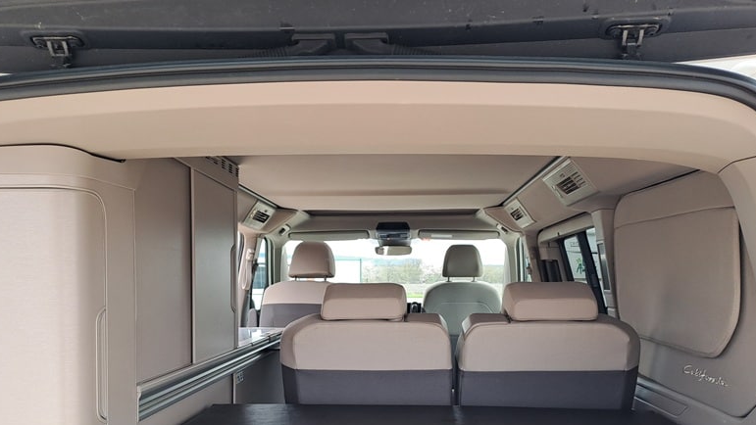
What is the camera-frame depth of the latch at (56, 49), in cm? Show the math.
Edge pixels: (32, 42), (82, 42)
Actual size parallel to the image plane ≈ 6.7 cm
Size in the image = 82 - 32 = 50 px
Focal length ≈ 640 px
Distance = focal length · actual size / size in the image = 640 · 6.7 / 50 = 85.8 cm
